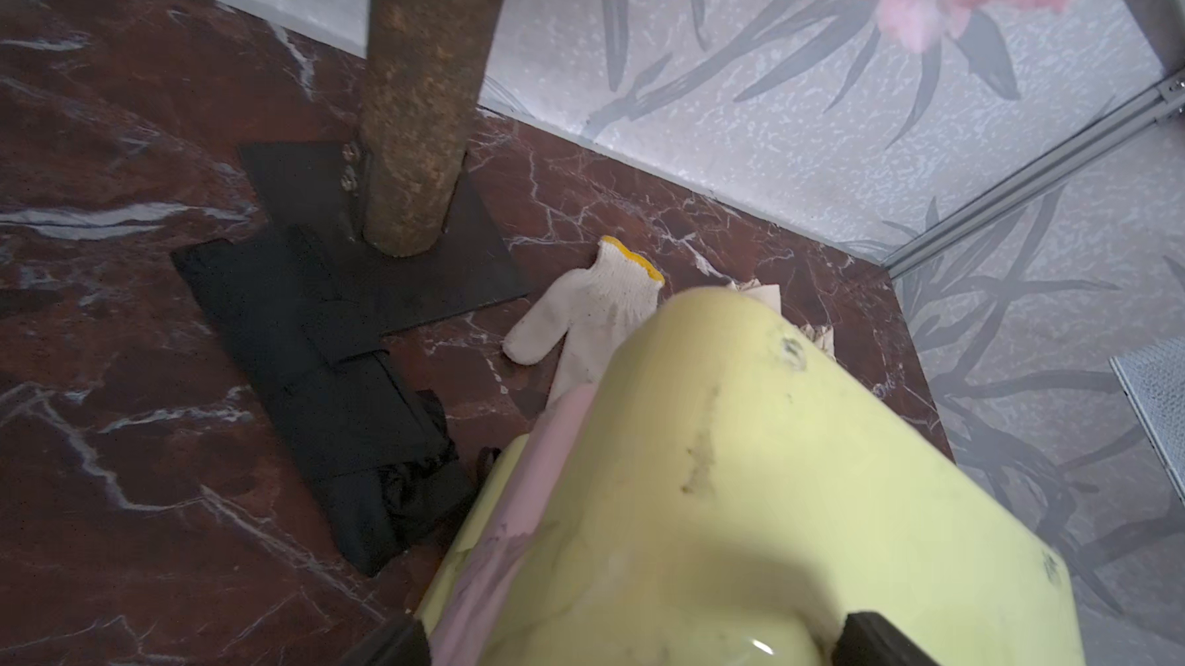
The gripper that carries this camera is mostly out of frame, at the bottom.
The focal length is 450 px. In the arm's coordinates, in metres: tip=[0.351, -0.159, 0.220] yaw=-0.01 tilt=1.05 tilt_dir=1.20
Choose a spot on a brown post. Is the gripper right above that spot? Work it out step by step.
Brown post: at (430, 38)
Going straight down, the gripper lands at: (633, 637)
Gap right in the image: about -0.074 m
Gap up in the image: about 0.209 m
Image right, in the arm's axes = (cos(yaw), sin(yaw)) = (cos(-0.01), sin(-0.01)) = (1.000, -0.010)
Image up, in the arm's axes = (-sin(yaw), cos(yaw)) = (0.010, 1.000)
Move = gap right * image right + gap up * image up = -0.074 * (1.000, -0.010) + 0.209 * (0.010, 1.000) = (-0.072, 0.210) m
New position = tip + move = (0.351, -0.159) + (-0.072, 0.210) = (0.279, 0.051) m
Length of the move = sqrt((-0.072)^2 + 0.210^2) = 0.222 m
Lined up (within 0.02 m)? 0.222 >= 0.02, so no
